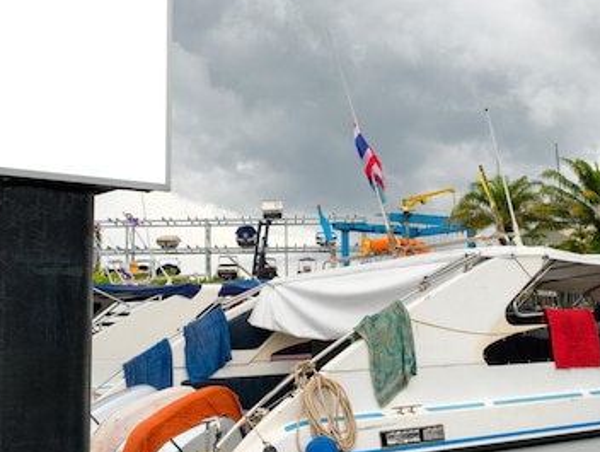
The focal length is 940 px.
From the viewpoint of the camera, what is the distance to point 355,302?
28.3ft

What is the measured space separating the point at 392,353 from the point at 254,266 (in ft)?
39.4

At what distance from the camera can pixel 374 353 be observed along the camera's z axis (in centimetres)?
680

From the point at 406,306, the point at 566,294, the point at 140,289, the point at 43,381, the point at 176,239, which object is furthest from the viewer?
the point at 176,239

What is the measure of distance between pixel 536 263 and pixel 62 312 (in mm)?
5284

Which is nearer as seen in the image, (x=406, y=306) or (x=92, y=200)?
(x=92, y=200)

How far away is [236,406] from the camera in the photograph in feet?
26.1

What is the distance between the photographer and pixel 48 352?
10.2 ft

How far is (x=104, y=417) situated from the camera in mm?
9403

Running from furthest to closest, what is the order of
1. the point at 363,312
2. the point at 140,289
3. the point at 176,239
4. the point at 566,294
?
the point at 176,239 → the point at 140,289 → the point at 566,294 → the point at 363,312

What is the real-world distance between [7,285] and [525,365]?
511cm

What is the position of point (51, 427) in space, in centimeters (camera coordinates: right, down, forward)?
(-80, 65, 308)

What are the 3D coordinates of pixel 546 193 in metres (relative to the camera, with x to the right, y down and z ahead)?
(7.77, -1.02, 29.21)

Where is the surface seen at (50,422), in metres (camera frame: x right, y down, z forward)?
(-0.81, 0.63, 3.08)

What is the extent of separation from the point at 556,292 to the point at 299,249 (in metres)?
57.5

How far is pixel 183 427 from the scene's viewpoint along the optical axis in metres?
7.44

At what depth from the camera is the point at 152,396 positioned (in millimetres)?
8336

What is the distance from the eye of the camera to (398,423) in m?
6.67

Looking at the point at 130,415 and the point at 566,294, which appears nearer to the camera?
the point at 130,415

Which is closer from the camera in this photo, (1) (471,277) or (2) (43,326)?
(2) (43,326)

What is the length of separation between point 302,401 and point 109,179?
368 centimetres

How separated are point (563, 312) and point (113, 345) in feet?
26.9

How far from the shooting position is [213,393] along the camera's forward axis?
7838 mm
